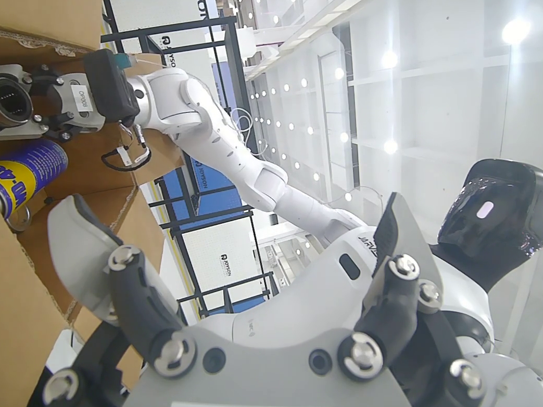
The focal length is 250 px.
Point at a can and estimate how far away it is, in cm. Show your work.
Location: (23, 172)
Edges: (15, 150), (37, 191)
Span in the image = √((37 − 15)² + (191 − 150)²) = 47 px
Real span ≈ 5.8 cm
Distance = focal length × real span ÷ span in the image = 250 × 5.8 ÷ 47 = 30.9 cm
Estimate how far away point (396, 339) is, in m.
0.06
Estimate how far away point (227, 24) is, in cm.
95.3
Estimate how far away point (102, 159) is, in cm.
40.1
